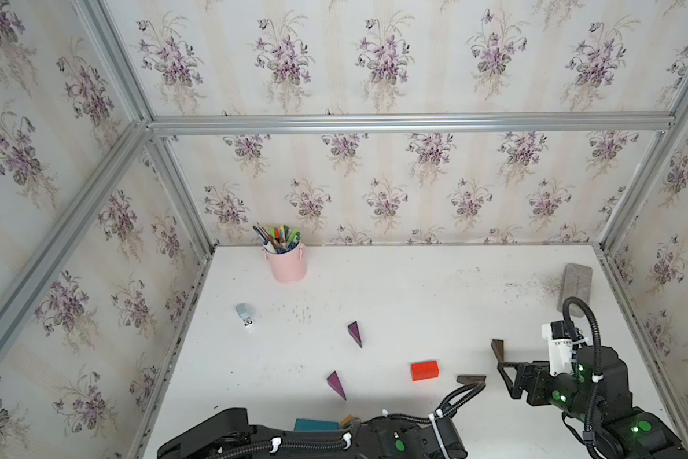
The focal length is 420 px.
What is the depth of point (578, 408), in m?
0.647
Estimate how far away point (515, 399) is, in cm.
72.2
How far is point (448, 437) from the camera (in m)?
0.614
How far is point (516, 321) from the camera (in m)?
1.103
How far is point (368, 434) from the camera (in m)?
0.560
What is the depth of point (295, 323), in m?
1.055
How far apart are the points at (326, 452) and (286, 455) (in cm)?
5.3
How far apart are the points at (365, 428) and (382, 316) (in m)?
0.531
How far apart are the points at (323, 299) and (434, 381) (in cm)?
36.1
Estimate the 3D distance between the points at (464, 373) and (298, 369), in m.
0.380
